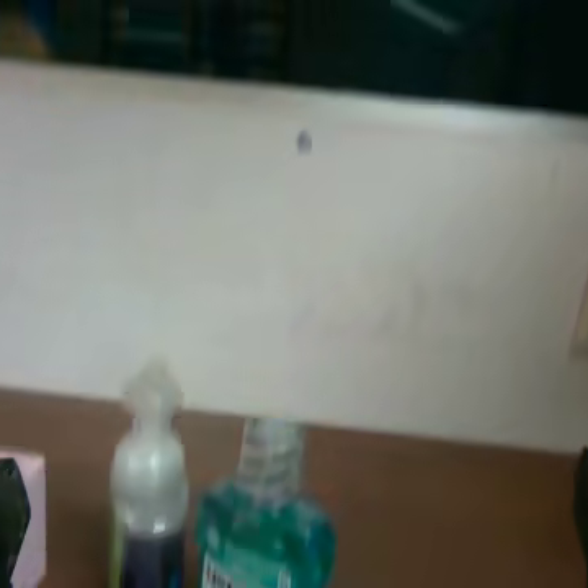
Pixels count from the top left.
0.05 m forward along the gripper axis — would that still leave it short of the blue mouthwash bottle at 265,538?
yes
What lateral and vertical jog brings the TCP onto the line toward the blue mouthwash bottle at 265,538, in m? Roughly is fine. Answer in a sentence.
The gripper is lined up with the blue mouthwash bottle at 265,538 once it moves 0.01 m left and 0.14 m down.
